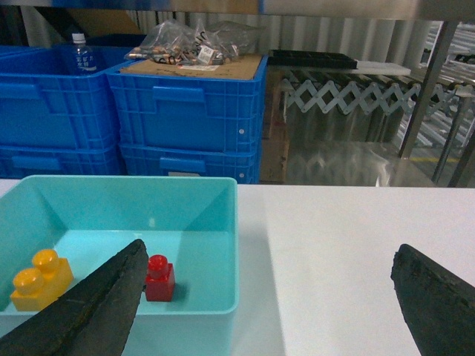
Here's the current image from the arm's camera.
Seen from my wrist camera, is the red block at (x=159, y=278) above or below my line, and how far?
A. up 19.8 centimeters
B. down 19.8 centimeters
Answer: B.
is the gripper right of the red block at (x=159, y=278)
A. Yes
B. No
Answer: A.
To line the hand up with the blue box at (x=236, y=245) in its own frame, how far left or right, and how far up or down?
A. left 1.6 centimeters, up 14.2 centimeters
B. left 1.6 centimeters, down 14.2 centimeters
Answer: B.
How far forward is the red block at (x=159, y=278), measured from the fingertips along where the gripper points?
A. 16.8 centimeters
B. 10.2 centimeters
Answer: A.
